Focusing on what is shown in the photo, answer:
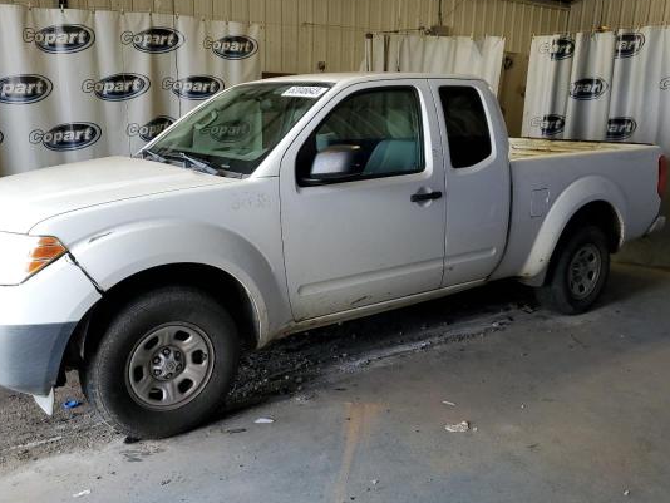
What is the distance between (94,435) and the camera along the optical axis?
318 centimetres

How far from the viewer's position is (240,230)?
3.19 metres

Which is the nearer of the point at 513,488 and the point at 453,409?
the point at 513,488

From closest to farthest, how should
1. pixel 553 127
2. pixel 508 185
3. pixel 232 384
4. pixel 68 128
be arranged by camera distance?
pixel 232 384 → pixel 508 185 → pixel 68 128 → pixel 553 127

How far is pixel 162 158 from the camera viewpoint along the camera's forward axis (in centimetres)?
379

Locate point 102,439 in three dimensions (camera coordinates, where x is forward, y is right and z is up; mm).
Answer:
(3153, -1174, -949)

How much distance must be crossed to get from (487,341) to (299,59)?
5.49m

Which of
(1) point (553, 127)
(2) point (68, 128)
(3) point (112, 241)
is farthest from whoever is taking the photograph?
(1) point (553, 127)

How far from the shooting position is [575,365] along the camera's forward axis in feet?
14.0

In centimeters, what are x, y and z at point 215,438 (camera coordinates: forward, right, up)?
(320, -61, -95)

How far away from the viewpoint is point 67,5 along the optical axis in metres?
6.88

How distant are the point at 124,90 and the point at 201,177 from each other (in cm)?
372

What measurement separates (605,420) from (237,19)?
6578 millimetres

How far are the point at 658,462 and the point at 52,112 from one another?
19.1 ft

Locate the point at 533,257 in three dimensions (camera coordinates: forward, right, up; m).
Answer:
(4.69, 1.44, -0.05)

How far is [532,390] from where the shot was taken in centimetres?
387

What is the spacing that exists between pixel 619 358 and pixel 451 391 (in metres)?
1.40

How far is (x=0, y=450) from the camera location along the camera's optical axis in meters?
3.01

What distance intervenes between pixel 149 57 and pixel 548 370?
16.0 ft

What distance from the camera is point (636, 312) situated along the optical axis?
540 cm

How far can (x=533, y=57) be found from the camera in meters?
7.61

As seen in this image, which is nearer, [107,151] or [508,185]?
[508,185]
